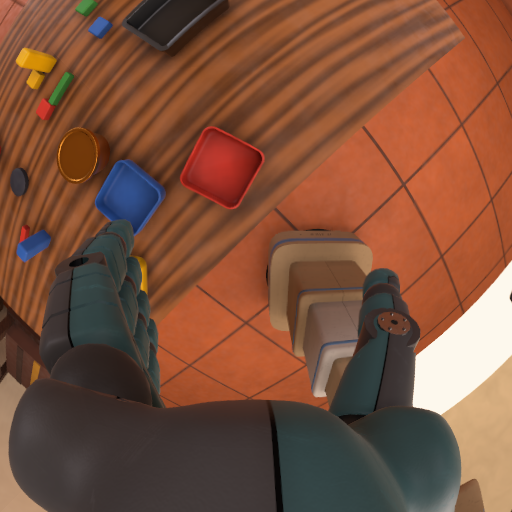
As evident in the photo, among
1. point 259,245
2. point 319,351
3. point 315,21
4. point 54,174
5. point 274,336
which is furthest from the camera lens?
point 274,336

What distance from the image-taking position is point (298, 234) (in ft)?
3.84

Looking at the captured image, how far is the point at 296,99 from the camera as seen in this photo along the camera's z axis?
313 millimetres

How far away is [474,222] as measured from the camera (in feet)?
3.98

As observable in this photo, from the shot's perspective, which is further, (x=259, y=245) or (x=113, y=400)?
(x=259, y=245)

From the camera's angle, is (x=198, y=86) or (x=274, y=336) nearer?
(x=198, y=86)

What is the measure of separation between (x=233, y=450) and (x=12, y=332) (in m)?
1.74

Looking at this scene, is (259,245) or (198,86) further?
(259,245)

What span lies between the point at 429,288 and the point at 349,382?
1.80 m

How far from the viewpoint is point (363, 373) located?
0.274 ft

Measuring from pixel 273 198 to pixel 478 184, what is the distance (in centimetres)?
166.8

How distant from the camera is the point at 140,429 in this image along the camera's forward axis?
0.03 meters

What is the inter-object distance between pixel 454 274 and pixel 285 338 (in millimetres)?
1337

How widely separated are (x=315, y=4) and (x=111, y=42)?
0.34m

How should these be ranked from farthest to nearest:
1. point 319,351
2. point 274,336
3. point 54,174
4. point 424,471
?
1. point 274,336
2. point 319,351
3. point 54,174
4. point 424,471

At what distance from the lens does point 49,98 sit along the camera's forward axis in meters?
0.28

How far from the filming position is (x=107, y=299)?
0.206 ft

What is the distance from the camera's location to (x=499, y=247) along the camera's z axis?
1.30m

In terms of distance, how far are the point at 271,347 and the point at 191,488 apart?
5.522 ft

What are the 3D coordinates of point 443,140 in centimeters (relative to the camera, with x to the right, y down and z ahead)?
(108.0, -66.6, 101.0)

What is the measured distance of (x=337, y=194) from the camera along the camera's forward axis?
116.3 centimetres

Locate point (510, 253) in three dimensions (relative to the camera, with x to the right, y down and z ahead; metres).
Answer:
(2.244, -0.022, 1.322)

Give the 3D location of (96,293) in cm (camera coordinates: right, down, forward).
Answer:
(-4.8, 1.1, 6.3)
